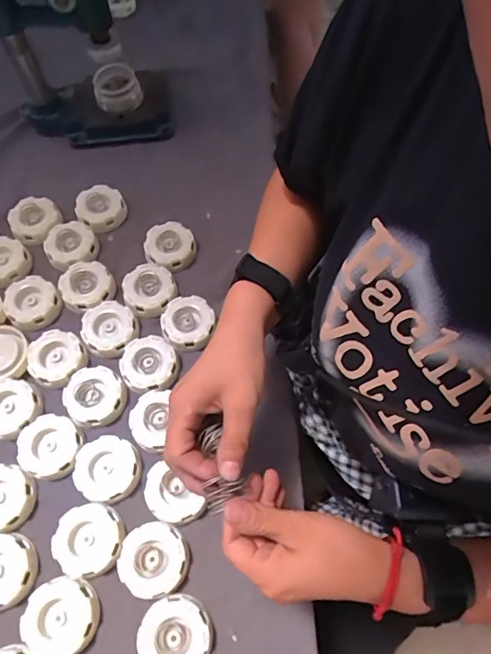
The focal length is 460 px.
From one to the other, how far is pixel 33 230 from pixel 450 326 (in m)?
0.506

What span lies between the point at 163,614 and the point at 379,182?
0.393 m

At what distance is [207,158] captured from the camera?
69.3 centimetres

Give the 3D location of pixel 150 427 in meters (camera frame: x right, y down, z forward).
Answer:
(-0.097, 0.103, 0.473)

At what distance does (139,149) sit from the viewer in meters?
0.654

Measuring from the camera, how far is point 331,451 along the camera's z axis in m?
0.481

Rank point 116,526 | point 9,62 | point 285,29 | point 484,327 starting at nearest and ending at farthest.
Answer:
point 484,327 < point 116,526 < point 9,62 < point 285,29

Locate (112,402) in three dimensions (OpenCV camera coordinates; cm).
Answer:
(-14.0, 7.9, 48.3)

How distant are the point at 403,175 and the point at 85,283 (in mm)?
397

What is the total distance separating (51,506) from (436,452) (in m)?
0.375

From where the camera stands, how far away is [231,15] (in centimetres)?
90.2

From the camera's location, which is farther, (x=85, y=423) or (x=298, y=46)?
(x=298, y=46)

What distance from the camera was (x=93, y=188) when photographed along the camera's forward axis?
603 mm

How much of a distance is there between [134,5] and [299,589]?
0.951 m

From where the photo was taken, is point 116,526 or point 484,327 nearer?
point 484,327

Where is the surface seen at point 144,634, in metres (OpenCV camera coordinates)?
(-0.087, 0.264, 0.396)

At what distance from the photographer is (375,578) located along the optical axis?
0.992 ft

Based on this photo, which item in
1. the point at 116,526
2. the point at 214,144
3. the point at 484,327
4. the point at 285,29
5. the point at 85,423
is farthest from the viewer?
the point at 285,29

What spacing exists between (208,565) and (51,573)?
0.149m

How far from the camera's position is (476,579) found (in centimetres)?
30.6

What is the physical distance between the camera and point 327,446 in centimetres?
48.3

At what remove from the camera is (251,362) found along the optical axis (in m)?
0.340

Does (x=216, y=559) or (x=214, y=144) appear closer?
(x=216, y=559)
